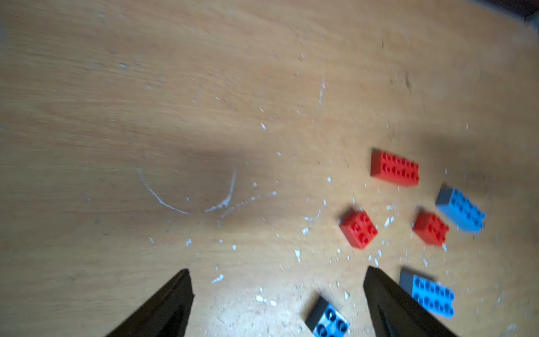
how far left-right is the light blue brick at (453,204) relative to the hand
Options: left: 25.3 cm | right: 25.3 cm
right: 25.3 cm
Distance of the light blue brick at (453,204) from the lens?
Options: 6.0 cm | 12.7 cm | 26.7 cm
26.7 cm
